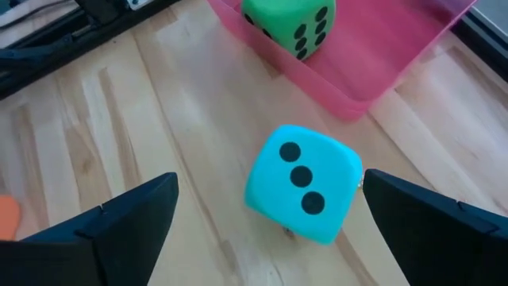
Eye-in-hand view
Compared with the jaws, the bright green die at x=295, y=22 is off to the right.
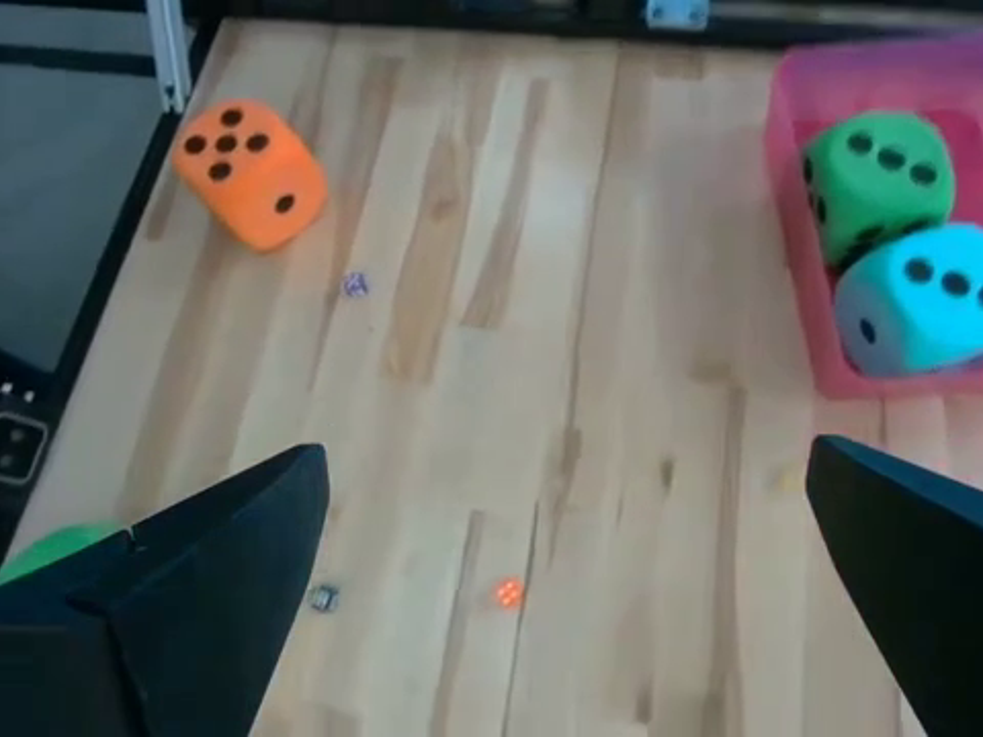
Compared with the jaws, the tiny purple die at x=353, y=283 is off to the left.
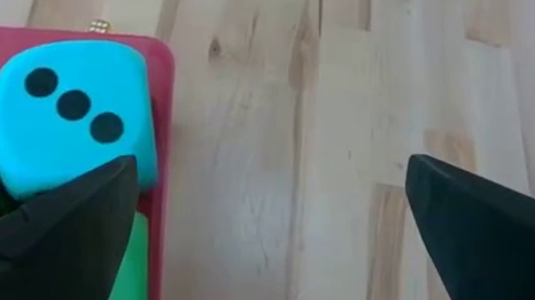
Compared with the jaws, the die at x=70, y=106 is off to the left.
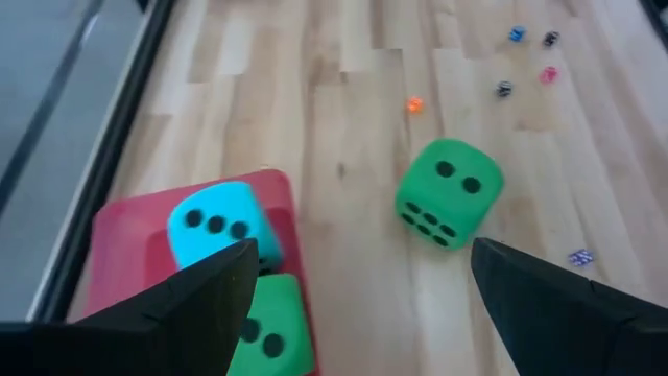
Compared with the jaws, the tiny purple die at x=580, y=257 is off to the right.
